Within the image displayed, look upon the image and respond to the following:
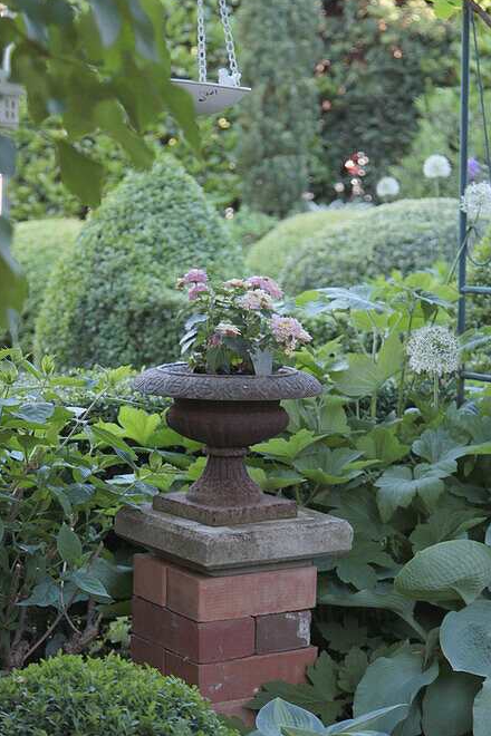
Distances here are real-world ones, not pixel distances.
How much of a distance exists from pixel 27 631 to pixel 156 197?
2969 millimetres

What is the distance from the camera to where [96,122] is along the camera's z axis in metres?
0.95

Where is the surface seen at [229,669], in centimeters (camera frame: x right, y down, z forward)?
(-3, 64, 241)

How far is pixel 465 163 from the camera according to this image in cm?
330

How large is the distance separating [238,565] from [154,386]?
423mm

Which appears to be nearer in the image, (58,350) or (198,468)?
(198,468)

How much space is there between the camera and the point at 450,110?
9.64 m

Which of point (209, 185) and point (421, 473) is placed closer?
point (421, 473)

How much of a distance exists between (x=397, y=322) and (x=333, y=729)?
4.50 ft

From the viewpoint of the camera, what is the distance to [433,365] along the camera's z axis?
2.77 m

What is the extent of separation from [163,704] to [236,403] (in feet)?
2.51

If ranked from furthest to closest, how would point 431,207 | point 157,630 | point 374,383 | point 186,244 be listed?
1. point 431,207
2. point 186,244
3. point 374,383
4. point 157,630

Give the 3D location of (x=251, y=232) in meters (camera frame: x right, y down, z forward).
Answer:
(0.05, -1.08, 9.01)

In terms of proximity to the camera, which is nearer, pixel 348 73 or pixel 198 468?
pixel 198 468

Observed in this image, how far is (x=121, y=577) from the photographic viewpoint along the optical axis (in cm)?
266

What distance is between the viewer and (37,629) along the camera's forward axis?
8.53 feet

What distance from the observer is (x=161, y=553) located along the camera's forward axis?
255 centimetres

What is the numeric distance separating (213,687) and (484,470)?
88 cm

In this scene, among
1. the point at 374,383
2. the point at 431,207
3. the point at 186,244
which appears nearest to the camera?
the point at 374,383

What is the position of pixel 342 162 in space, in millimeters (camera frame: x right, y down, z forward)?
(863, -1839, 10138)

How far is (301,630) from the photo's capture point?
2508 mm

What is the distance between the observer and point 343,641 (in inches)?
103

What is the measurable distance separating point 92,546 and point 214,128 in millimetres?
7536
